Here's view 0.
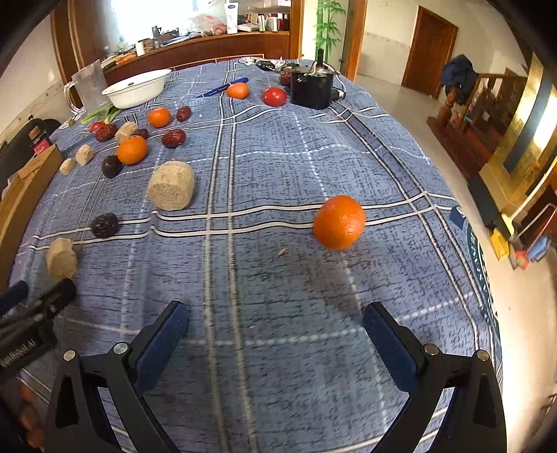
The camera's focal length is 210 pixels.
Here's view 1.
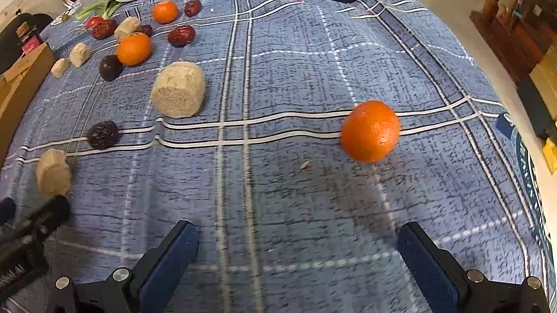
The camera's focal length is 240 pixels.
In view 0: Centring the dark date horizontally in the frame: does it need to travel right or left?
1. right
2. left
1.
